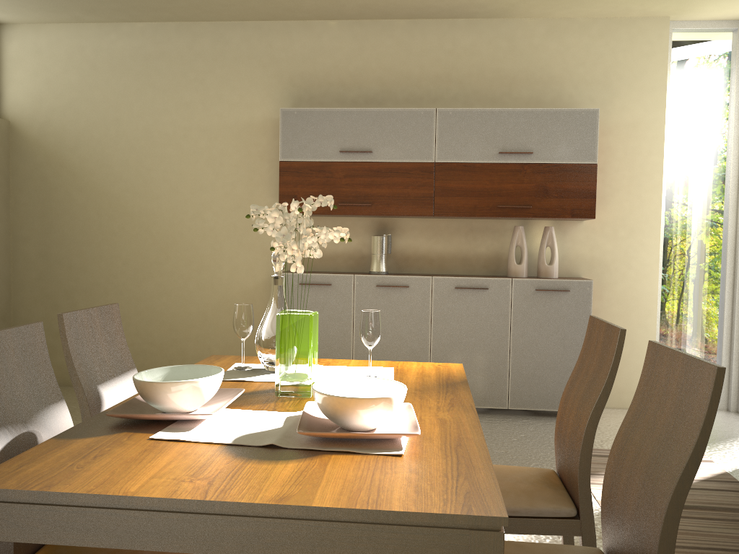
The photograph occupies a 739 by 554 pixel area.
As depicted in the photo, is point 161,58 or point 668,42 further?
point 161,58

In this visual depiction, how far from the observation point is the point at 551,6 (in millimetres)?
4643

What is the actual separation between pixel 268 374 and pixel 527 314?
290cm

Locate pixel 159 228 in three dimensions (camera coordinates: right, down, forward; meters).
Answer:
(-1.72, -0.40, 5.24)

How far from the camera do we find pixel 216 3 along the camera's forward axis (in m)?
4.73

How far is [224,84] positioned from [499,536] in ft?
15.4

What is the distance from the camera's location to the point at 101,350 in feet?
7.07

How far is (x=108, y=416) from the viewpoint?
166 centimetres

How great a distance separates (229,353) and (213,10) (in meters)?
2.68

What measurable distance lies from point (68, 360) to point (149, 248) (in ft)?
11.2

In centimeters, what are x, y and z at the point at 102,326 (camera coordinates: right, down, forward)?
(-92, 17, 220)

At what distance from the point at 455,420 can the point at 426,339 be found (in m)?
3.06

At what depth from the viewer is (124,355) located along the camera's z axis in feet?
7.50

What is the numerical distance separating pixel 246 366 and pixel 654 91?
4.03 meters

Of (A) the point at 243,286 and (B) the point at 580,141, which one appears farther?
(A) the point at 243,286

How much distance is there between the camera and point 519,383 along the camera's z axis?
4700 mm

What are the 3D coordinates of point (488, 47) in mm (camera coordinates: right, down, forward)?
(920, -1771, 4931)

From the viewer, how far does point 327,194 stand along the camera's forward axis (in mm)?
4755

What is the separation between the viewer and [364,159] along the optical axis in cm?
472

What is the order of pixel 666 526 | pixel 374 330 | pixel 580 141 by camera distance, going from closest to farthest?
1. pixel 666 526
2. pixel 374 330
3. pixel 580 141

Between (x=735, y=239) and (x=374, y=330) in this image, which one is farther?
(x=735, y=239)

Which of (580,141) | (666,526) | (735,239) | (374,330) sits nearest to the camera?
(666,526)

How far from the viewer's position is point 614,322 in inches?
195
